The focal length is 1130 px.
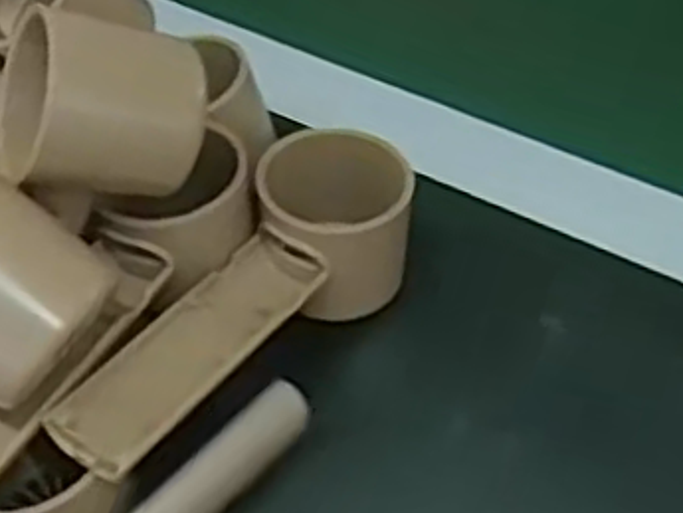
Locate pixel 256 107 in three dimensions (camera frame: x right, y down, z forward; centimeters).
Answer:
(-3.3, -5.9, 45.4)

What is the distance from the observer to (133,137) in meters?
0.369

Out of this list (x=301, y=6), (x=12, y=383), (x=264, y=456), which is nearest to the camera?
(x=12, y=383)

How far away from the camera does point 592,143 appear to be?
75.8 cm

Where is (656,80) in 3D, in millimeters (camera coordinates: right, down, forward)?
(211, -118, 743)

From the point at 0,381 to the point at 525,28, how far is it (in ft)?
1.713

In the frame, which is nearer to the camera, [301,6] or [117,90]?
[117,90]

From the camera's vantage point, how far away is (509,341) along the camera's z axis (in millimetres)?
435

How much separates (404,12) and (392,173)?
384mm

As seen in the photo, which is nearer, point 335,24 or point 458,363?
point 458,363

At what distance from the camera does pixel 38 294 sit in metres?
0.349

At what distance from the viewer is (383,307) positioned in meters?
0.442

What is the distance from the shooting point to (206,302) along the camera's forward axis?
1.346 ft

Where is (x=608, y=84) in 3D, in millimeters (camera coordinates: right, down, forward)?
(181, -117, 756)

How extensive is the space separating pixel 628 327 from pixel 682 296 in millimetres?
25

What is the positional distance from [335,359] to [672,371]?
130mm

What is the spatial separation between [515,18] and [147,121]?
46.3 cm

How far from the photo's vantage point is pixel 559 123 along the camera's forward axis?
76.7cm

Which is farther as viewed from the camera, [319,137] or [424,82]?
[424,82]

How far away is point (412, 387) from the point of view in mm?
434

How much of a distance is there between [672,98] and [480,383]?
379 mm

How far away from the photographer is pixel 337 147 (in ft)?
1.414

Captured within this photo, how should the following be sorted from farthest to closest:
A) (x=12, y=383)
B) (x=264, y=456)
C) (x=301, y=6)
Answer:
1. (x=301, y=6)
2. (x=264, y=456)
3. (x=12, y=383)
